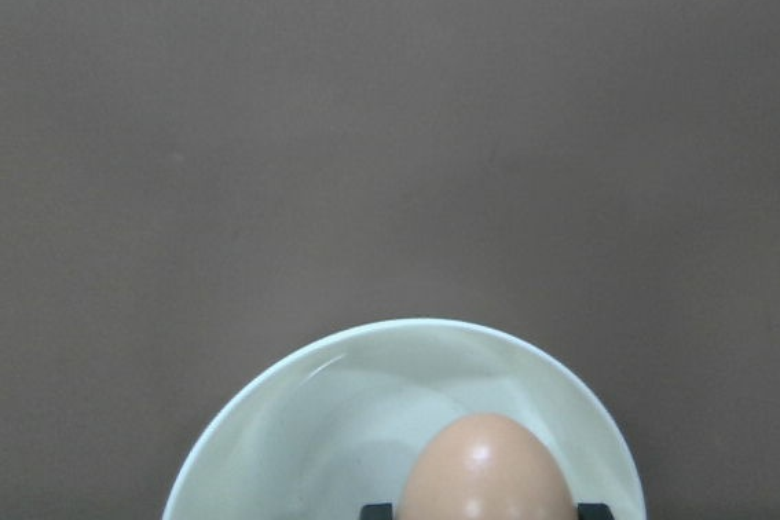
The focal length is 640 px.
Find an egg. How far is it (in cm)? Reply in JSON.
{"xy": [484, 468], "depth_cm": 14.9}
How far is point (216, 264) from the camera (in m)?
0.184
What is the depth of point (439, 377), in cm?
18.9
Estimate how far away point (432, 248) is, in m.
0.192
